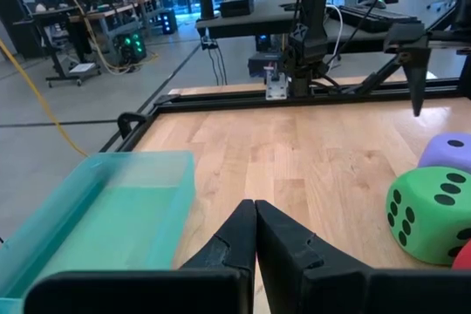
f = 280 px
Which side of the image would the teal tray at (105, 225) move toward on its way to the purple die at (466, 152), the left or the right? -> right
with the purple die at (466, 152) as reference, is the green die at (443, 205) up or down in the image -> down
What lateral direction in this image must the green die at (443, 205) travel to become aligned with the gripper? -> left
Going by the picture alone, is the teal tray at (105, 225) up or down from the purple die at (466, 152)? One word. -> down
